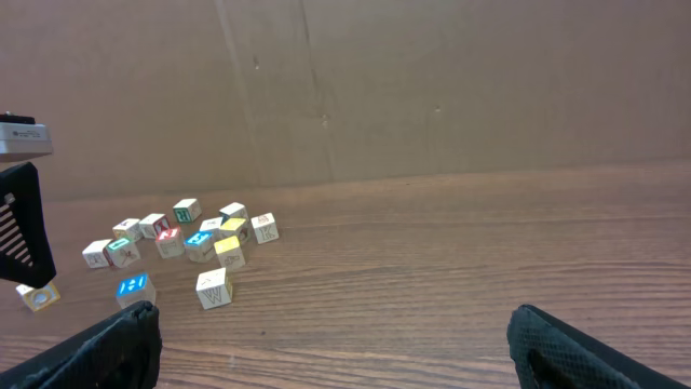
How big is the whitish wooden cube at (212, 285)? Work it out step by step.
True span ≈ 4.0 cm
Edges: (209, 271), (218, 305)
Apparent span = √((218 - 209)² + (305 - 271)²) = 35 px
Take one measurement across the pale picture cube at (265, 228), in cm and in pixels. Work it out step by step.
True span ≈ 3.9 cm
Edges: (261, 215), (269, 241)
Apparent span = √((269 - 261)² + (241 - 215)²) = 27 px
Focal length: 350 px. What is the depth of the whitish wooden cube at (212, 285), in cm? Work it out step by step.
Depth = focal length × true span / apparent span = 350 × 4.0 / 35 = 40.0 cm
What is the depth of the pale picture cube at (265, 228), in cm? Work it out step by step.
Depth = focal length × true span / apparent span = 350 × 3.9 / 27 = 50.6 cm
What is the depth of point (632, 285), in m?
0.324
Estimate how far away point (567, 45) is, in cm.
49.8
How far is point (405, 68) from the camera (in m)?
0.553
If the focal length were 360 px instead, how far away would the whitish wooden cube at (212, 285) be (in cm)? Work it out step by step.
Depth = focal length × true span / apparent span = 360 × 4.0 / 35 = 41.1 cm
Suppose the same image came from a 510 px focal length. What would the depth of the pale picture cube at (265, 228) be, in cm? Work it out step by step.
Depth = focal length × true span / apparent span = 510 × 3.9 / 27 = 73.7 cm
